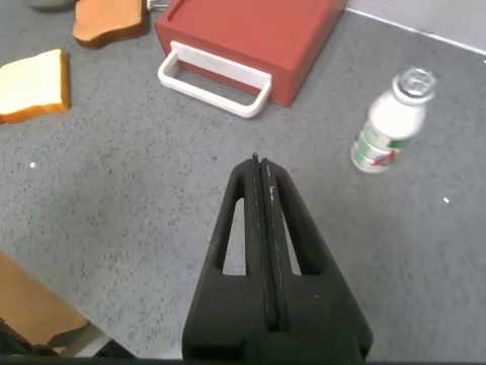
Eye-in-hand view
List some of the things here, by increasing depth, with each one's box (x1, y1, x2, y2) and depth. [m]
white bottle: [350, 68, 436, 173]; 0.301 m
red toaster oven: [155, 0, 345, 118]; 0.391 m
brown bread slice: [73, 0, 147, 49]; 0.512 m

